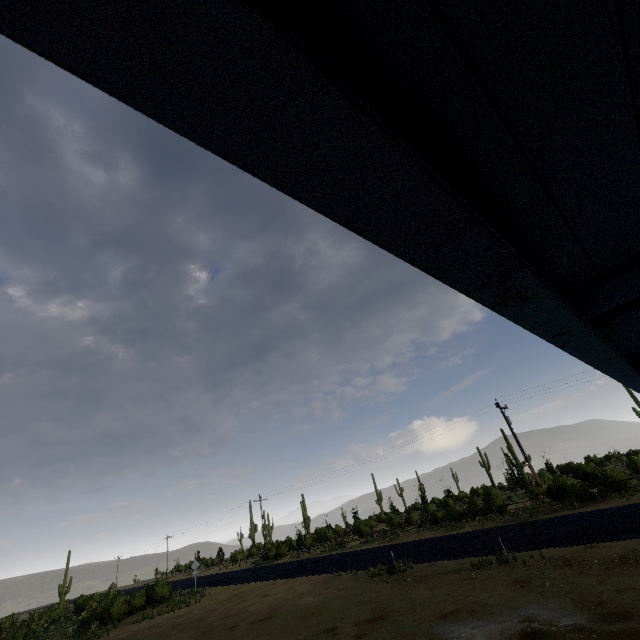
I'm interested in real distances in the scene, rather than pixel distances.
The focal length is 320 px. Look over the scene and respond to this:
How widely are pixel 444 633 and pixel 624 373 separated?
9.17 metres

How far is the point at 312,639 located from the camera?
35.9ft

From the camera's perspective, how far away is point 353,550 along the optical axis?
3050cm

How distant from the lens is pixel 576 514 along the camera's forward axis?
61.3 ft

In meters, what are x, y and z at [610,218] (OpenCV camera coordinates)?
(1.51, -0.53, 1.66)

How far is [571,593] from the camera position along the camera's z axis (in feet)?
29.1

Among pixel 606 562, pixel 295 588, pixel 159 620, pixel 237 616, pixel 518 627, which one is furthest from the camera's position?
pixel 159 620

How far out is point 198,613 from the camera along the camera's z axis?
2117cm

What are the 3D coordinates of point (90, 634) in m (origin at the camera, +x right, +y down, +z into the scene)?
(-16.88, 23.13, 23.53)

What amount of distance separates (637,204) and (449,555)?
20.6m

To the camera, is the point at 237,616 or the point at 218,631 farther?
the point at 237,616

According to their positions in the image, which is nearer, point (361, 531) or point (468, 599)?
point (468, 599)

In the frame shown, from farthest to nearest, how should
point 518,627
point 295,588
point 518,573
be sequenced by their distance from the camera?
point 295,588, point 518,573, point 518,627

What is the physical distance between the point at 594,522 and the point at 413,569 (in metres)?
8.99

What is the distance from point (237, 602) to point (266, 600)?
353 centimetres

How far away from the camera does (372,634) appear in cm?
997

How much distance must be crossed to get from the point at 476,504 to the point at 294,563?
19153mm

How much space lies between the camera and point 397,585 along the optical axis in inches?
569

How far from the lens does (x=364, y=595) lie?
14320 mm

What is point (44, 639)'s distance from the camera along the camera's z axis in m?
28.8

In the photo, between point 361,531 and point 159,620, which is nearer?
point 159,620

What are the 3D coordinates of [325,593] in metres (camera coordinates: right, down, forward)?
(0.28, 14.17, 16.58)

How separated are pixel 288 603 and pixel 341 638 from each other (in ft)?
27.8
